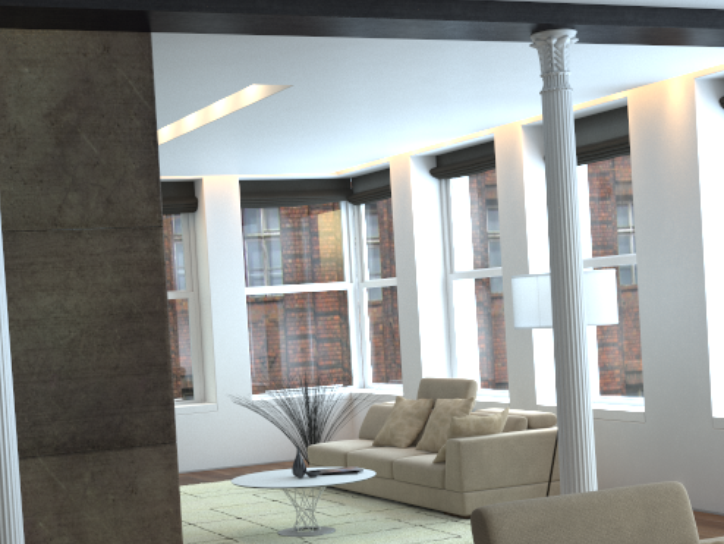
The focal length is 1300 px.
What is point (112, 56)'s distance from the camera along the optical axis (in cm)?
591

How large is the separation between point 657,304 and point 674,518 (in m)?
5.53

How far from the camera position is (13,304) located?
18.5ft

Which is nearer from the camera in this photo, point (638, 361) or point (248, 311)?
point (638, 361)

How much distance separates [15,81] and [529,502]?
9.98ft

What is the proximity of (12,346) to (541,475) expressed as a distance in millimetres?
5041

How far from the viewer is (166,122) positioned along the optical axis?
30.8ft

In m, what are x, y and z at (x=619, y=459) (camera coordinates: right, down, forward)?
(1.95, 1.43, 10.08)

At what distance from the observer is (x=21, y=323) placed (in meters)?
5.64

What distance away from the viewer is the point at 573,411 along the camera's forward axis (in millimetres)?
6634

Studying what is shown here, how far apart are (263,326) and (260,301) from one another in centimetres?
27

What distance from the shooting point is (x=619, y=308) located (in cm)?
1055

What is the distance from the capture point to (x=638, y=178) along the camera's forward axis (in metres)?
9.79

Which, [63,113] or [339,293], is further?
[339,293]

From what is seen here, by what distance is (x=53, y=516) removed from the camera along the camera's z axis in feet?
18.6

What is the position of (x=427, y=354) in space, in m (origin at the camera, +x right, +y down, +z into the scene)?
(0.62, 0.80, 12.67)

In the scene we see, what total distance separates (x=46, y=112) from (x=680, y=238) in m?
5.18

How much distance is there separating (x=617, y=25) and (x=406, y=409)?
4.94 meters

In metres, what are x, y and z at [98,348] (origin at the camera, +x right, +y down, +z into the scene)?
(-1.19, 0.34, 5.80)

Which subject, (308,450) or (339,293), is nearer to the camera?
(308,450)

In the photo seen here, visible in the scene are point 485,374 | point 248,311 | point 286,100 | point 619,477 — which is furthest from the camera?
point 248,311

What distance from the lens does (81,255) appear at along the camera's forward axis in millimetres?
5785

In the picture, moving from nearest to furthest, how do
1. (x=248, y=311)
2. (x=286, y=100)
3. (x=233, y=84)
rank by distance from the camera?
(x=233, y=84) → (x=286, y=100) → (x=248, y=311)
